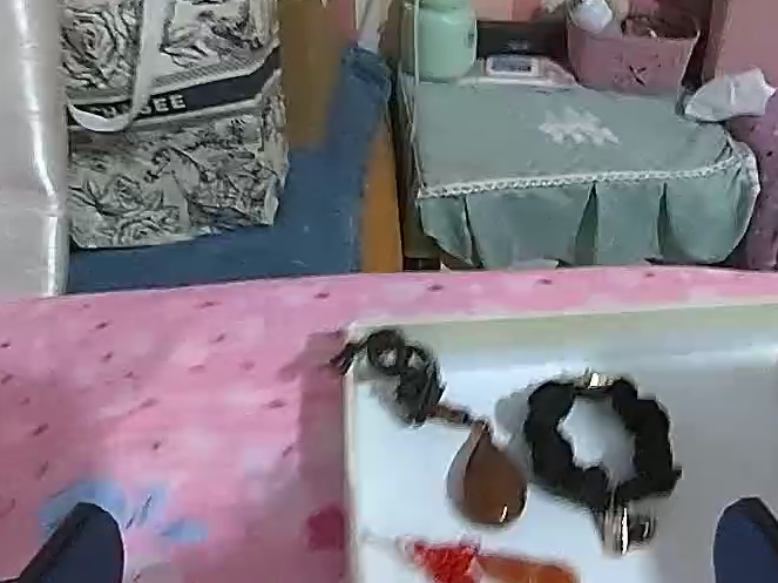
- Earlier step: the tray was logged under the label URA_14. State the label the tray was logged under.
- URA_14
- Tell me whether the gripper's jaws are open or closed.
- Open
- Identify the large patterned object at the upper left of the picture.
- It is a tote bag with a black-and-cream floral print and a dark band.
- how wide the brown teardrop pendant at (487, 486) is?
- 2.8 cm.
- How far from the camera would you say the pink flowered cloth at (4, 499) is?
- 25.3 cm.
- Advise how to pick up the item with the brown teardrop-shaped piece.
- Grip the teardrop gently, keeping the cord untangled
